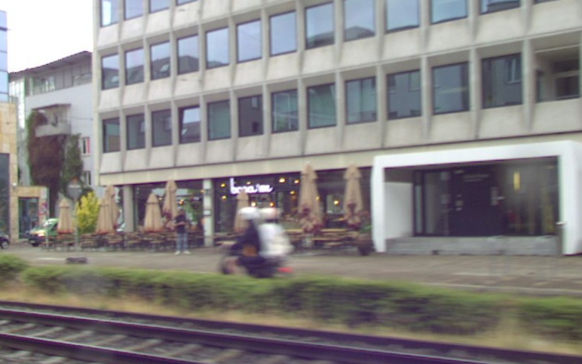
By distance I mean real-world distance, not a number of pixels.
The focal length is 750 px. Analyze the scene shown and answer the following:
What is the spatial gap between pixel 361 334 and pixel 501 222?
720 inches

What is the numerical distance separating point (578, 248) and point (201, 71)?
1915cm

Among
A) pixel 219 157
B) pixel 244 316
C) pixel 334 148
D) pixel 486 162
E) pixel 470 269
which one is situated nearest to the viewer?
pixel 244 316

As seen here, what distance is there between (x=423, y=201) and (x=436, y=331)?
825 inches

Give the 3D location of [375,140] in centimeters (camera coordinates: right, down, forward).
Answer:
(328, -156, 3014)

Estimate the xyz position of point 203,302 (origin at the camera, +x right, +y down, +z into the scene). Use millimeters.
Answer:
(-1290, 1716, 10862)

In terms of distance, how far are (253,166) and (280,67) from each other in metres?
4.39

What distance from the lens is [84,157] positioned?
7328 centimetres

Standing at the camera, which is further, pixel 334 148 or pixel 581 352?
pixel 334 148

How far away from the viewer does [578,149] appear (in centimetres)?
2329

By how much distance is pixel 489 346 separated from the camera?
8.14 m

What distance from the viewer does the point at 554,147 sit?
75.8 feet

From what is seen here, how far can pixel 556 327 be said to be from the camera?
8.07 metres

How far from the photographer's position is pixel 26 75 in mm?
74521

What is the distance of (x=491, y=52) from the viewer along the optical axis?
27667 mm

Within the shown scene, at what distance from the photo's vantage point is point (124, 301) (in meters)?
11.7

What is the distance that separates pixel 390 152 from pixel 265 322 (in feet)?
68.0

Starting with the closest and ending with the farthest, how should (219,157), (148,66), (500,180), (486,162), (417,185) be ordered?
(486,162), (500,180), (417,185), (219,157), (148,66)

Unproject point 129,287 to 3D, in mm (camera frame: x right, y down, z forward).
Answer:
(-2597, 1641, 11819)

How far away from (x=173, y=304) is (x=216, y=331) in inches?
63.2

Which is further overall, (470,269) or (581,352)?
(470,269)

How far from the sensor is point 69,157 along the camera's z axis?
233 feet
